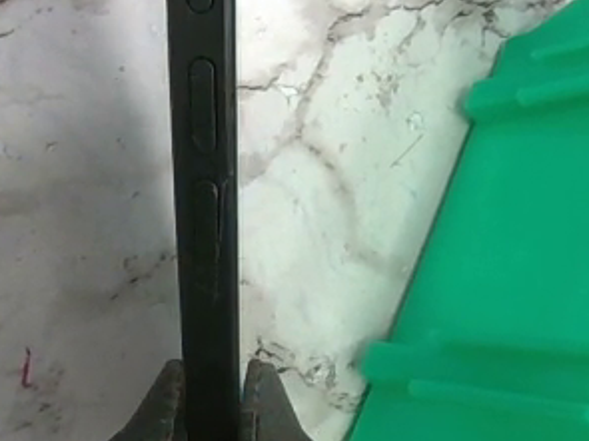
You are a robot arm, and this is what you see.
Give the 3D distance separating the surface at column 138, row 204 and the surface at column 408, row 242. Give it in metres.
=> roughly 0.089 m
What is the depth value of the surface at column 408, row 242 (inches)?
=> roughly 9.2 in
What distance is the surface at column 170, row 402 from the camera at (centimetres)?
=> roughly 11.6 cm
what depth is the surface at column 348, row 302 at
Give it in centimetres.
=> roughly 21.6 cm
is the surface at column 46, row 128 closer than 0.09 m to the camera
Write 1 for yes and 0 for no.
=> 0
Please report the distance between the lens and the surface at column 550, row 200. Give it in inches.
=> roughly 8.1 in
